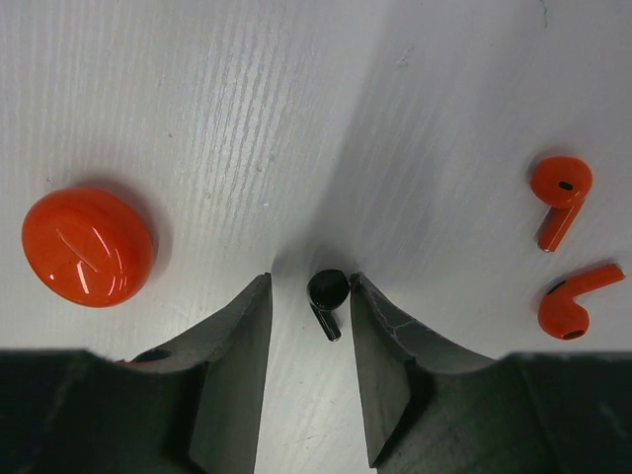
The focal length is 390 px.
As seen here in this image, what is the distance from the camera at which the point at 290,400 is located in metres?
0.18

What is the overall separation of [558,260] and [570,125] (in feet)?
0.15

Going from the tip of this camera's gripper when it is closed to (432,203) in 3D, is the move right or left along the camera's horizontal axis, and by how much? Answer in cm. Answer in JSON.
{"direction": "right", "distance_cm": 4.2}

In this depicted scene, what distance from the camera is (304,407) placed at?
7.20 inches

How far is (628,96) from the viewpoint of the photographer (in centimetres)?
11.2

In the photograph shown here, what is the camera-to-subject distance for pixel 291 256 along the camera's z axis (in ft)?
0.49

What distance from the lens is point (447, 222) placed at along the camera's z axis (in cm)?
13.6

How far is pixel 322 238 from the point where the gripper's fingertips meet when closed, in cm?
1.8

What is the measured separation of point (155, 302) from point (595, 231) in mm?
173

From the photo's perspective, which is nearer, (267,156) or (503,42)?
(503,42)

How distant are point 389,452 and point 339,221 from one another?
0.08 m

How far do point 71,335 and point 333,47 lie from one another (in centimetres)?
17.6

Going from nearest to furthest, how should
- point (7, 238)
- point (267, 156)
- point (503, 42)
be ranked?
point (503, 42)
point (267, 156)
point (7, 238)

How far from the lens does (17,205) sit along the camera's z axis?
6.23 inches

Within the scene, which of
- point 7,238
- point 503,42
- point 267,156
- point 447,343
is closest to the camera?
point 447,343

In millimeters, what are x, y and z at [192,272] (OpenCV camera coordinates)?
(-51, 14, 160)

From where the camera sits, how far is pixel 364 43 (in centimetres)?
11.6

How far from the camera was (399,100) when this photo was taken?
122mm

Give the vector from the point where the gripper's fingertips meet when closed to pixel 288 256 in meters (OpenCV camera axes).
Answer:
(-0.009, -0.010, 0.001)

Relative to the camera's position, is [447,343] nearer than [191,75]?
Yes

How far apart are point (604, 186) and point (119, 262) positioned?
0.17 m

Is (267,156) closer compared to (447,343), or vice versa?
(447,343)

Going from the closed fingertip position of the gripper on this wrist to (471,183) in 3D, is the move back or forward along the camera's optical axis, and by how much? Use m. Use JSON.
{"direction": "back", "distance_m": 0.021}

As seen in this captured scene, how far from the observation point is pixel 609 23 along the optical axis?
10.6cm

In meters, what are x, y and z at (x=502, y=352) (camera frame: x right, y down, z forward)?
(0.075, 0.046, 0.155)

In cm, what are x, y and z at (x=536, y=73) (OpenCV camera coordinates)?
(6.5, -4.9, 11.3)

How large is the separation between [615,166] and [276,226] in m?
0.11
